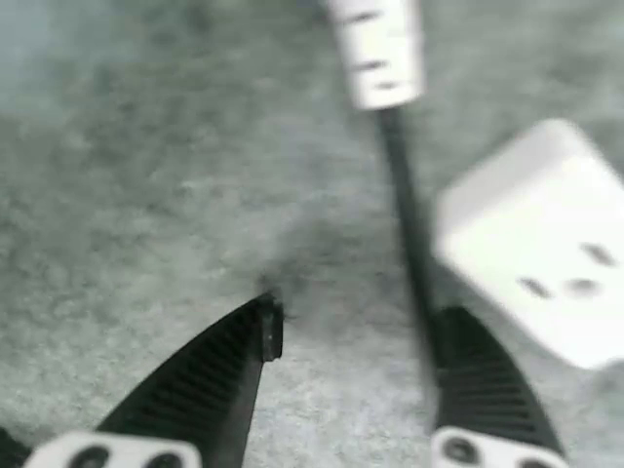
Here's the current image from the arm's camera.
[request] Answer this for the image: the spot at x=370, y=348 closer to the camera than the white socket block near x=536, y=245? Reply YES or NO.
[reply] NO
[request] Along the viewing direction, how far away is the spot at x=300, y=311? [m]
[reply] 0.115
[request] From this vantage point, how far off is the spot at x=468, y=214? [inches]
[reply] 3.1
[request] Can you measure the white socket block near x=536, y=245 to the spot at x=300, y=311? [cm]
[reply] 6.0
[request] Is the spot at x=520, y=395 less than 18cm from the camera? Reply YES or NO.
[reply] YES
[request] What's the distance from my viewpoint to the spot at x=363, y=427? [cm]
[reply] 14.7
